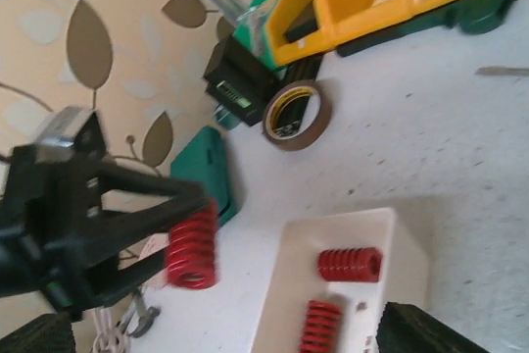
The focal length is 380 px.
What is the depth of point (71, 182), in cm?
20.5
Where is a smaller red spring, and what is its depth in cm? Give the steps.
Location: (359, 265)
Edge pixels: (349, 249), (349, 280)
Size in pixels = 280 - 249 = 31 px
Real size ≈ 2.7 cm
Distance = focal length · real size / size in pixels = 380 · 2.7 / 31 = 33.1 cm
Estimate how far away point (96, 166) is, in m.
0.216
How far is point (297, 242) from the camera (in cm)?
35.3
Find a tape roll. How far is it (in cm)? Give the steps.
Location: (307, 88)
Edge pixels: (271, 141), (322, 90)
Size in pixels = √((322 - 271)² + (141 - 90)²) = 72 px
Real size ≈ 9.4 cm
Distance = focal length · real size / size in pixels = 380 · 9.4 / 72 = 49.6 cm
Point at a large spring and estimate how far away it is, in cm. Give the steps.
Location: (191, 270)
Edge pixels: (191, 217), (191, 288)
Size in pixels = 288 - 217 = 71 px
Real size ≈ 4.1 cm
Distance = focal length · real size / size in pixels = 380 · 4.1 / 71 = 21.9 cm
